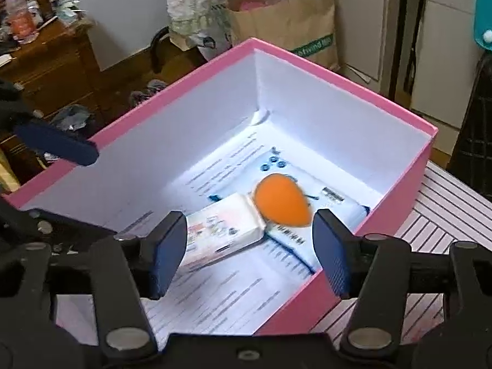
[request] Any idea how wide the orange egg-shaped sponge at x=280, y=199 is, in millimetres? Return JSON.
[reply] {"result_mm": 37}
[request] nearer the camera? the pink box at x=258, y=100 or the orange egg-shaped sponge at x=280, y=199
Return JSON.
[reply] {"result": "orange egg-shaped sponge"}
